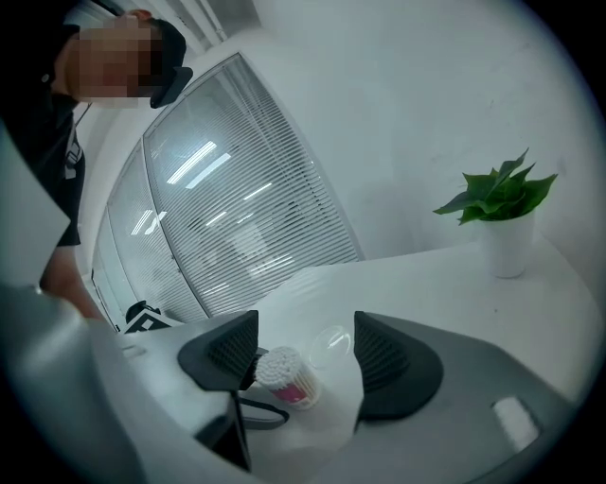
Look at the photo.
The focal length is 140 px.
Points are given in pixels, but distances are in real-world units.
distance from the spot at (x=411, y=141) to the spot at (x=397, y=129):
0.084 m
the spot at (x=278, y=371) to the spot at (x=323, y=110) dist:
0.932 m
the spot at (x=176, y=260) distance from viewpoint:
0.812 m
